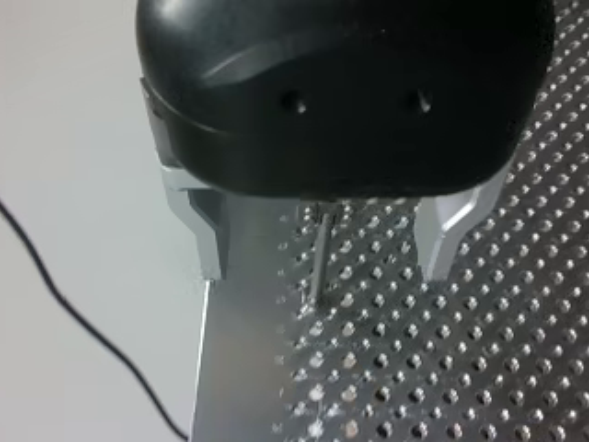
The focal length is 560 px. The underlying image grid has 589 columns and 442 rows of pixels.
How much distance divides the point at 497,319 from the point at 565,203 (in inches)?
4.39

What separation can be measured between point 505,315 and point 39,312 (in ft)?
1.003

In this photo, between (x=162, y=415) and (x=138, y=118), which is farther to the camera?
(x=138, y=118)

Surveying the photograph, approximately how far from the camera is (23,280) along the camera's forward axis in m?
0.381

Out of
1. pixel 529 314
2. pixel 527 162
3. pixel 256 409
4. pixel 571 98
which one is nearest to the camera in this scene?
pixel 256 409

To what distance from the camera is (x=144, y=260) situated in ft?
1.275

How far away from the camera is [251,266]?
14.91 inches

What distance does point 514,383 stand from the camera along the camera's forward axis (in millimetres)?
341

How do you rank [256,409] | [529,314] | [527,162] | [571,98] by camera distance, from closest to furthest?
1. [256,409]
2. [529,314]
3. [527,162]
4. [571,98]

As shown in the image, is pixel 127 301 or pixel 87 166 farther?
pixel 87 166

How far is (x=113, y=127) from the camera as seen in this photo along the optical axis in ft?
1.506

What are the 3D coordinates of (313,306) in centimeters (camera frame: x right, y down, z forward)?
(1.3, 5.6, 36.4)

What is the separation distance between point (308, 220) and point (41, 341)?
0.195 metres

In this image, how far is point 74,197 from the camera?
418mm

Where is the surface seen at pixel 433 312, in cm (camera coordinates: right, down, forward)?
(9.0, 5.9, 36.3)

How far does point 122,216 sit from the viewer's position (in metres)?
0.409

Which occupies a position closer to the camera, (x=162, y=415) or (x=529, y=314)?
(x=162, y=415)

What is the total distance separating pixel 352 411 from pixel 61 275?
21.5 cm

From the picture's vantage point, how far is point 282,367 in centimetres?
34.3

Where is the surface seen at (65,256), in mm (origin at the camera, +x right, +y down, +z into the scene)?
(-161, 25, 390)

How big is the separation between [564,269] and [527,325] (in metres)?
0.051

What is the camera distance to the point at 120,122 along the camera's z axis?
0.463 meters

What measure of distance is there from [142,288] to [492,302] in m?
0.233
